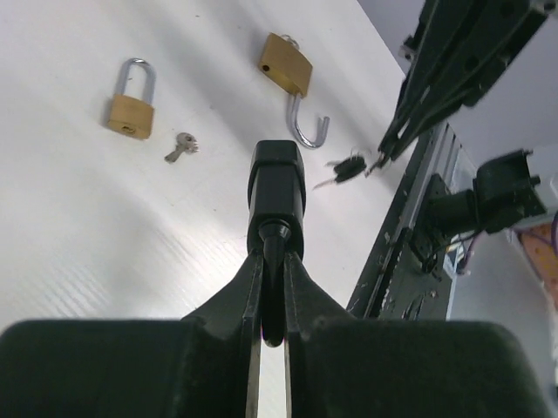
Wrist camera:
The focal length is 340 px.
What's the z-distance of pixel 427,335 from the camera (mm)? 33
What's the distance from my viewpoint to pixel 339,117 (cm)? 45.8
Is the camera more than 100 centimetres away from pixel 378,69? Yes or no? No.
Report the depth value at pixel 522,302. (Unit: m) 0.691
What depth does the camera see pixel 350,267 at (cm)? 37.3
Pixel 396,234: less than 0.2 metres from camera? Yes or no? No.
